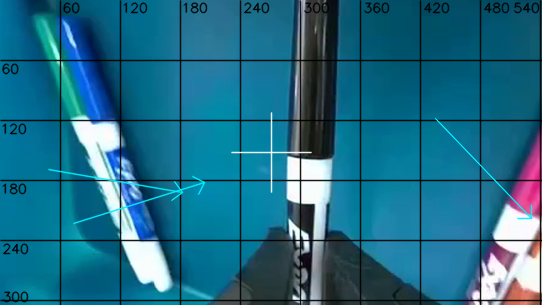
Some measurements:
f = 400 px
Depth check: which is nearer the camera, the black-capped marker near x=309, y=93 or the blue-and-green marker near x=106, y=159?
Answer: The black-capped marker is closer to the camera.
